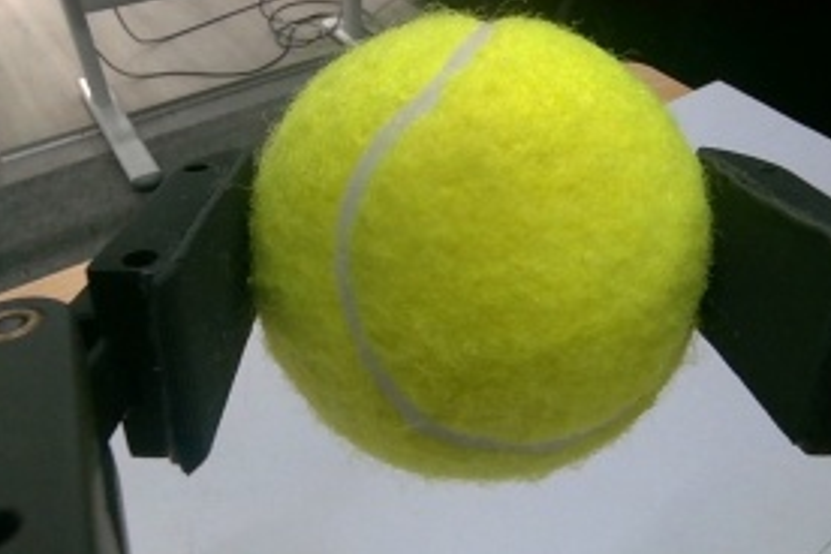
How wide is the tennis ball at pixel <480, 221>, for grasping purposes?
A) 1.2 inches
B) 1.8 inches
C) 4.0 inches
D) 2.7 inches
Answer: D) 2.7 inches
